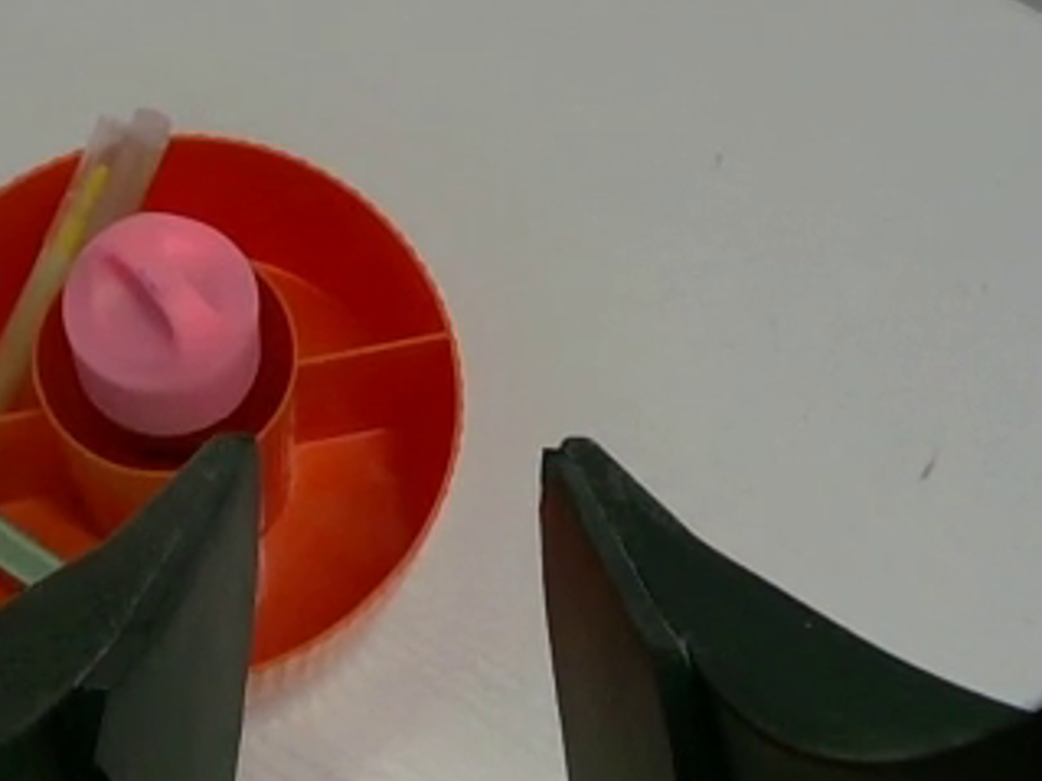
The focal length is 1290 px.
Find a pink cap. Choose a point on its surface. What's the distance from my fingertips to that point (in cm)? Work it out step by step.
Where the fingertips would meet: pixel (398, 465), depth ~ 14.9 cm
Pink cap: pixel (161, 295), depth ~ 26.5 cm
Forward = object depth - fingertip depth = 26.5 - 14.9 = 11.6 cm
Right of the fingertips ~ -5.1 cm
Down from the fingertips ~ -1.8 cm
Distance = sqrt(forward**2 + right**2 + down**2) = sqrt(11.6**2 + (-5.1)**2 + (-1.8)**2) = 12.8 cm
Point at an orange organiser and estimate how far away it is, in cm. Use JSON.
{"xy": [351, 410], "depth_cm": 36.5}
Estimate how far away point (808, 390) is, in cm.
44.8
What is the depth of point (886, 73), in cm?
51.2
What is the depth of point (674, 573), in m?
0.100
